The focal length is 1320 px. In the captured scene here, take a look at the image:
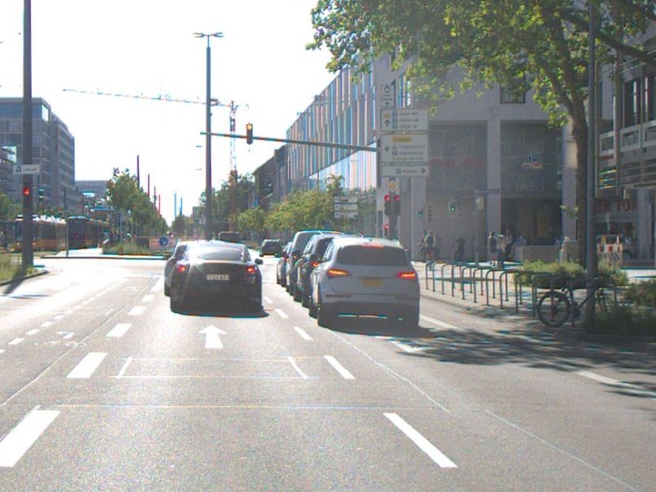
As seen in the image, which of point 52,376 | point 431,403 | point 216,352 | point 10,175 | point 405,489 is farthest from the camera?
point 10,175

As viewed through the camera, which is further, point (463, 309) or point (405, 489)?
point (463, 309)

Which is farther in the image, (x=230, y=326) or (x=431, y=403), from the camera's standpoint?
(x=230, y=326)

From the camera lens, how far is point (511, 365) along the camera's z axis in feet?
57.5

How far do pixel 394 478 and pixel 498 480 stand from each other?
27.1 inches

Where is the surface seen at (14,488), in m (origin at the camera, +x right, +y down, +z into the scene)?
(-1.94, 1.43, 8.02)

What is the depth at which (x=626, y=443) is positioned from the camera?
10.5 m

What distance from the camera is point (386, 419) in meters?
11.4

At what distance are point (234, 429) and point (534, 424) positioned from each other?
2698mm

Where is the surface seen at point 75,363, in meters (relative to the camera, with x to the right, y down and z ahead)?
(-3.15, 1.39, 16.28)

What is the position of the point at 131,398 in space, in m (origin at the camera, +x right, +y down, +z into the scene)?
(-1.94, 1.45, 12.97)

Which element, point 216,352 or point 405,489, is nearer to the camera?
point 405,489

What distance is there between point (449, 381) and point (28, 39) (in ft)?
141

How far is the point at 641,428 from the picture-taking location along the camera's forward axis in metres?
11.6

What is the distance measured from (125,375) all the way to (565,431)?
227 inches

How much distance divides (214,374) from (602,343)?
8.88m

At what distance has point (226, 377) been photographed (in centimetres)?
1506

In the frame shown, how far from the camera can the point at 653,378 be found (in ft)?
52.9

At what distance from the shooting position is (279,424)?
1104 centimetres

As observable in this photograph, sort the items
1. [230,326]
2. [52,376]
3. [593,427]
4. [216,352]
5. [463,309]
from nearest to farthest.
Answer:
[593,427]
[52,376]
[216,352]
[230,326]
[463,309]

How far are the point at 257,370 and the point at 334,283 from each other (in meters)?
8.83

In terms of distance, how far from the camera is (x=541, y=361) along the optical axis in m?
18.3

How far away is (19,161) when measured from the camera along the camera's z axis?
54463 millimetres
